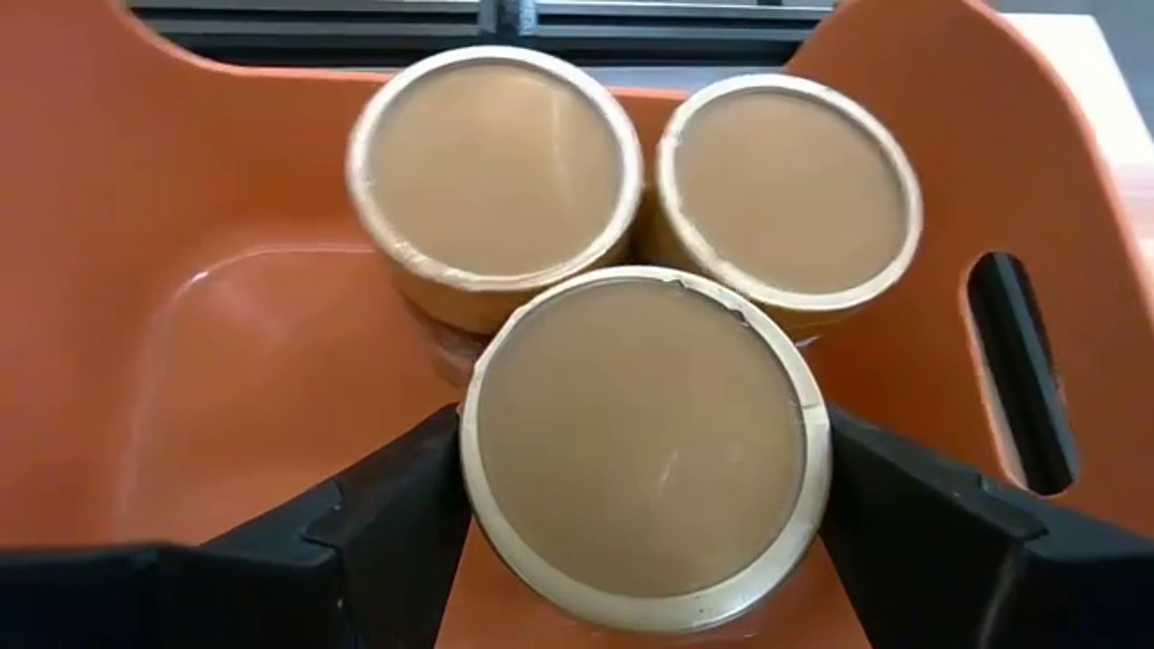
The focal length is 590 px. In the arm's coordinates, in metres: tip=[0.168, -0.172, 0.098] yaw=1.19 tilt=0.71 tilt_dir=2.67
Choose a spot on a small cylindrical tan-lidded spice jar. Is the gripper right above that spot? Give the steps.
Small cylindrical tan-lidded spice jar: at (787, 217)
Going straight down, the gripper lands at: (644, 424)
Error right in the picture ≈ 0.030 m
Error up in the picture ≈ 0.043 m
Picture right, in the arm's axes = (cos(yaw), sin(yaw)) = (cos(1.19), sin(1.19)) = (0.372, 0.928)
Picture up, in the arm's axes = (-sin(yaw), cos(yaw)) = (-0.928, 0.372)
Move = error right · picture right + error up · picture up = 0.030 · (0.372, 0.928) + 0.043 · (-0.928, 0.372) = (-0.029, 0.044) m
Goal = tip + move = (0.168, -0.172) + (-0.029, 0.044) = (0.139, -0.128) m
Length of the move = √((-0.029)² + 0.044²) = 0.053 m
Lined up (within 0.02 m)? 0.053 ≥ 0.02, so no
